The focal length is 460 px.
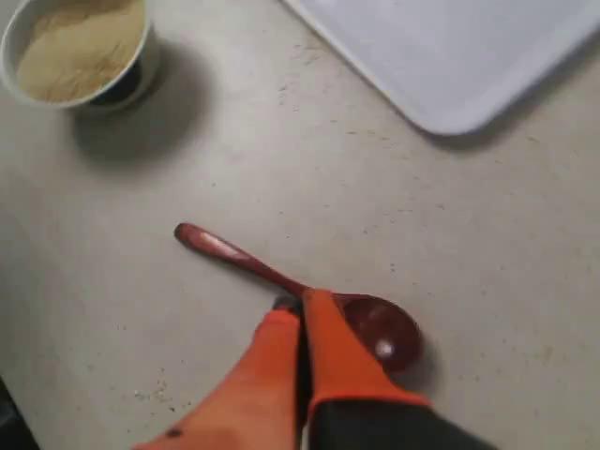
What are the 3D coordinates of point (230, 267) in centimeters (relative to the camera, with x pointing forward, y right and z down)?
(30.7, -4.6, 4.1)

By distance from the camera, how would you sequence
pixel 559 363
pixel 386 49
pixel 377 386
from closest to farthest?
pixel 377 386 < pixel 559 363 < pixel 386 49

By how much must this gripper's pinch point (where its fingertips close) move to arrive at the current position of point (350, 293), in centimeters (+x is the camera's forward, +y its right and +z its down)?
(16.0, 2.9, 2.0)

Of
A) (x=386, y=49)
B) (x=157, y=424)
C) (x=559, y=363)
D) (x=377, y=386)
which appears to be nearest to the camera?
(x=377, y=386)

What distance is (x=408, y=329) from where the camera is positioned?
0.247 metres

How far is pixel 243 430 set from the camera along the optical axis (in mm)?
63

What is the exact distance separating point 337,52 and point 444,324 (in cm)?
20.0

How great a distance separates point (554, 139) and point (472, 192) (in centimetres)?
5.8

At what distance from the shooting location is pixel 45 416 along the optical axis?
30.8cm

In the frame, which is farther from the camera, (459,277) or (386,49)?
(386,49)

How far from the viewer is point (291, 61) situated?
1.143ft

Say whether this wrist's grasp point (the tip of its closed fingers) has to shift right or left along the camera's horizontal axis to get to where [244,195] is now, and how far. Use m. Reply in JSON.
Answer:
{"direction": "left", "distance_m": 0.040}

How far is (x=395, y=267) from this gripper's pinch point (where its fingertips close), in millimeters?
170

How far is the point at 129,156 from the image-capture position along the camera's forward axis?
357mm

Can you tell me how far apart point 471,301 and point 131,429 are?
0.725 ft

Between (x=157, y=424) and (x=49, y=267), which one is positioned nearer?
(x=157, y=424)

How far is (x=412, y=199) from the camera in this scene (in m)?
0.291

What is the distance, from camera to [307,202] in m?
0.308

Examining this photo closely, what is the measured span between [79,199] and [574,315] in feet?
1.113

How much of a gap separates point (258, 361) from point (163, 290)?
9.66 inches

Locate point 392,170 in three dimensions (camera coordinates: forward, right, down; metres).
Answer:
(0.300, 0.061, -0.023)

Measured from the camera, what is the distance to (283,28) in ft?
1.179

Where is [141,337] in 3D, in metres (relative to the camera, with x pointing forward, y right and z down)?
(0.307, -0.104, 0.087)

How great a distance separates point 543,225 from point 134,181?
0.912 feet

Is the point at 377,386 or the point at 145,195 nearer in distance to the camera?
the point at 377,386

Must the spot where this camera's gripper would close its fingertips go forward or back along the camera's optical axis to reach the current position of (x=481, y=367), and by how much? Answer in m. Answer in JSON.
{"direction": "forward", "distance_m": 0.134}

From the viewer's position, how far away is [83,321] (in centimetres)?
32.2
